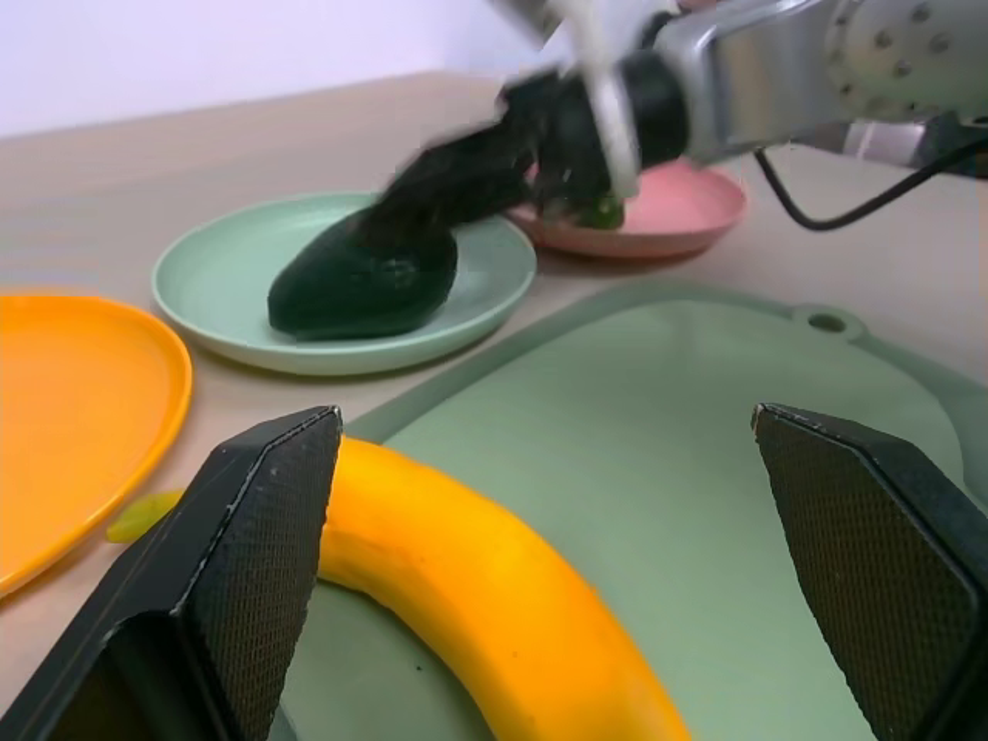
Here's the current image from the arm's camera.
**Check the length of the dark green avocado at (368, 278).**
End to end, the dark green avocado at (368, 278) spans about 7.7 cm.

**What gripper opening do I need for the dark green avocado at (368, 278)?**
To fit around the dark green avocado at (368, 278), the fingers should spread 5.4 cm.

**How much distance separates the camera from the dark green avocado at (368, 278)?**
The dark green avocado at (368, 278) has a depth from the camera of 25.9 cm.

